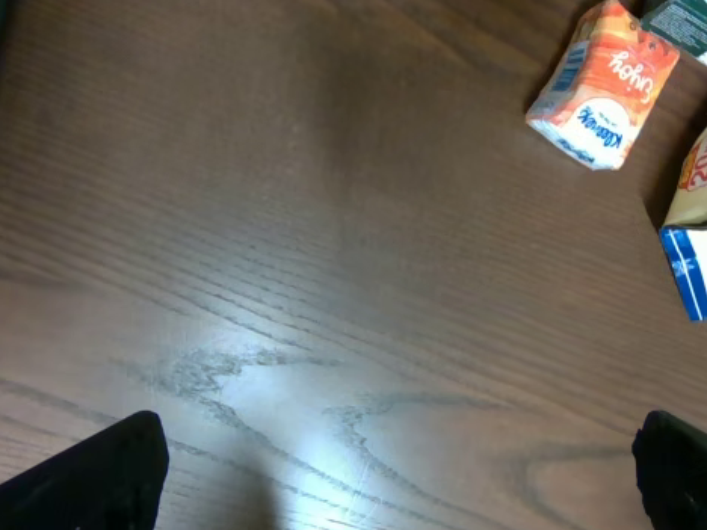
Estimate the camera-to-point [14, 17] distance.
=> 24.9 cm.
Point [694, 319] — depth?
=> 28.6 cm.
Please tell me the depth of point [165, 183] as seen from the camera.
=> 26.5 cm.
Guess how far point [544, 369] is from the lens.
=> 29.4 cm.
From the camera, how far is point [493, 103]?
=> 26.9 cm.
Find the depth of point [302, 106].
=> 26.3 cm.
